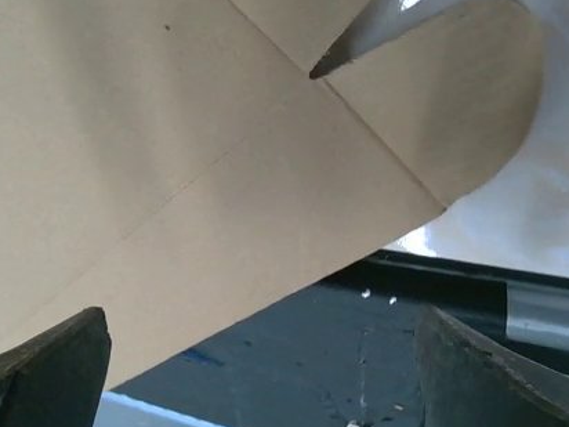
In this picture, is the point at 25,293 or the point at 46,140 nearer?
the point at 46,140

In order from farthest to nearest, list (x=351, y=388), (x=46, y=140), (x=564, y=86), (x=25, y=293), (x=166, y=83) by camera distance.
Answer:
(x=25, y=293)
(x=351, y=388)
(x=46, y=140)
(x=166, y=83)
(x=564, y=86)

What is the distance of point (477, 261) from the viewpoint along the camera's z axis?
0.579 feet

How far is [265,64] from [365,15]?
3.4 cm

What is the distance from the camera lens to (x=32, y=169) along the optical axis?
0.219 m

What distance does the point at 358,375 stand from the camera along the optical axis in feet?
0.739

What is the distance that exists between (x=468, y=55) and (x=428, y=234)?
2.33 inches

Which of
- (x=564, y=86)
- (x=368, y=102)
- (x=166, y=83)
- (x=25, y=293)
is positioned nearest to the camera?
(x=564, y=86)

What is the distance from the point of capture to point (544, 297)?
6.97 inches

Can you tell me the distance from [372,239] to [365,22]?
0.072m

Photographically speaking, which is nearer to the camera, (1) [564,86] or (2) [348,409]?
(1) [564,86]

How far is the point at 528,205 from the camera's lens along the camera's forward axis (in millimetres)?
159

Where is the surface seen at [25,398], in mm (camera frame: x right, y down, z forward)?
(-45, 32, 92)

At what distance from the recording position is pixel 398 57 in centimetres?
15.0

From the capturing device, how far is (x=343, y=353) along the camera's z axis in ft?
0.729

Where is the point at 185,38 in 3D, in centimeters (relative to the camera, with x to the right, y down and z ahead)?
(-3.1, -5.4, 16.9)

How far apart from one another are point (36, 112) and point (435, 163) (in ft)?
0.480

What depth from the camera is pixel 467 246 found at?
0.174 metres

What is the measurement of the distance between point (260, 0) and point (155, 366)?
0.663 feet

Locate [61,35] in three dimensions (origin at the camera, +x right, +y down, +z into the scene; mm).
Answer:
(-75, -60, 183)

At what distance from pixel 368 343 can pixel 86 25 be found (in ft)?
0.505

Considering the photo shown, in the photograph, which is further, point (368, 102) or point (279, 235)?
point (279, 235)

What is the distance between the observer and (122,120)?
195 millimetres
